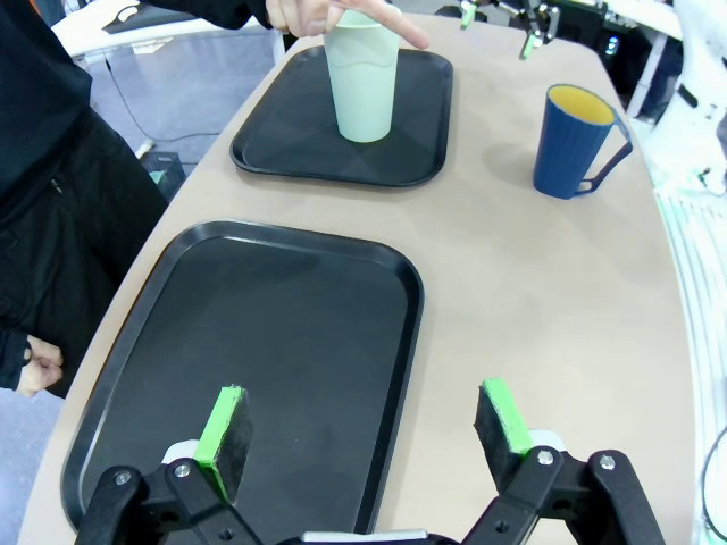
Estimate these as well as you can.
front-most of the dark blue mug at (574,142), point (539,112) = The dark blue mug at (574,142).
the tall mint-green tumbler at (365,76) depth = 410 mm.
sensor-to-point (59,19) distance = 1306 mm.
